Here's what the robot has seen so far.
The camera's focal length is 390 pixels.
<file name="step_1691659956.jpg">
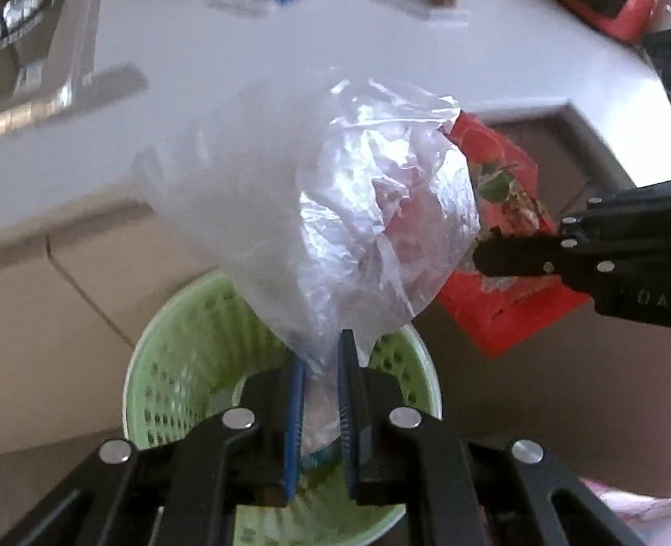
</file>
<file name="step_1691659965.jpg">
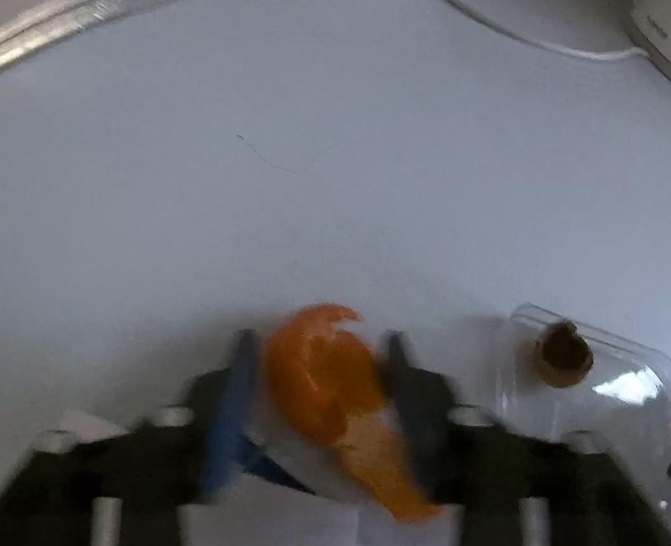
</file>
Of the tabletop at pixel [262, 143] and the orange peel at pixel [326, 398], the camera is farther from the tabletop.
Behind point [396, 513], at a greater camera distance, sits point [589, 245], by 5.5cm.
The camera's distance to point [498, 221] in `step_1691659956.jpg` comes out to 16.9cm.
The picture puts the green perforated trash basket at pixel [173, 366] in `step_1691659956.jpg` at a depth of 36.4cm.
